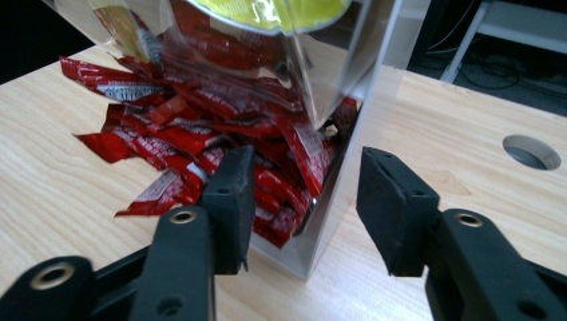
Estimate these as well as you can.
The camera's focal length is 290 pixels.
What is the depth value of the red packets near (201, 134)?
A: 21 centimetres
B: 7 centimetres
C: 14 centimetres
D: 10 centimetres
C
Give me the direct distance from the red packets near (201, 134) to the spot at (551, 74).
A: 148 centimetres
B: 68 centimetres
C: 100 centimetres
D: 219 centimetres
D
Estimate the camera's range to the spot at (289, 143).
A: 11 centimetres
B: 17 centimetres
A
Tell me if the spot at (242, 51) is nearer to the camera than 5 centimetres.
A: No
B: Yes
A
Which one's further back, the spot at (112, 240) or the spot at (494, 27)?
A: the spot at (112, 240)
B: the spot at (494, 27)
B
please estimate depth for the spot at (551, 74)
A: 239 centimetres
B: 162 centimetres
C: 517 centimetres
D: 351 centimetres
B
